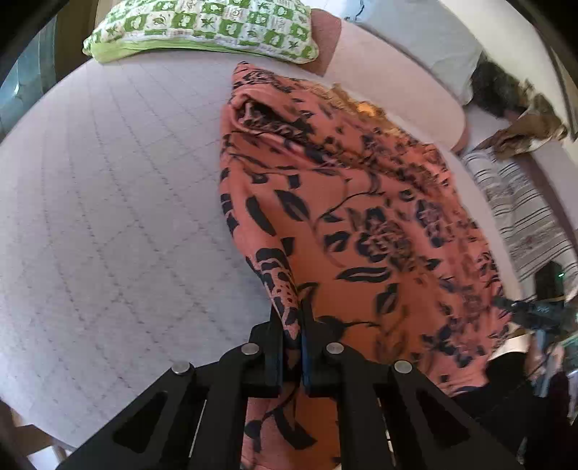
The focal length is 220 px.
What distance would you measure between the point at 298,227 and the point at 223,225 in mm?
51

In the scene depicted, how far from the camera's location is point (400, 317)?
0.497 ft

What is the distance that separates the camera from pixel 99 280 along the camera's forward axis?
0.097m

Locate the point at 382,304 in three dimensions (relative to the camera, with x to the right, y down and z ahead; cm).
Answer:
(6.8, 4.2, 14.8)

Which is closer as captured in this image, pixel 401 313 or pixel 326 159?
pixel 401 313

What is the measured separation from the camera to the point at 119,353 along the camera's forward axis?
86mm

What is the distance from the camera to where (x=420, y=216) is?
21.9 cm

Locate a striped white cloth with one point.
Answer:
(520, 213)

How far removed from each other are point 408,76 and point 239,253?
774 millimetres

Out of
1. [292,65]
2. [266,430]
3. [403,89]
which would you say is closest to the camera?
[266,430]

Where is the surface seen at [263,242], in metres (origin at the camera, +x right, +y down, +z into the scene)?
(-0.013, -0.003, 0.115)

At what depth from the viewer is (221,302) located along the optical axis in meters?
0.124

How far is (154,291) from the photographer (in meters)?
0.110

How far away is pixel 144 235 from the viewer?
12.1cm

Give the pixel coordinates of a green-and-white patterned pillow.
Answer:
(202, 29)

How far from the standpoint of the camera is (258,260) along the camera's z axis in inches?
4.32

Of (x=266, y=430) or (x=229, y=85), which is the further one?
(x=229, y=85)

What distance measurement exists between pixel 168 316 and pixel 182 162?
0.122m

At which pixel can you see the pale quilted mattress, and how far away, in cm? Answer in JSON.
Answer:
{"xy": [107, 203], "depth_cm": 11.8}

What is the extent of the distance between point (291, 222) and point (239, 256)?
0.135 ft
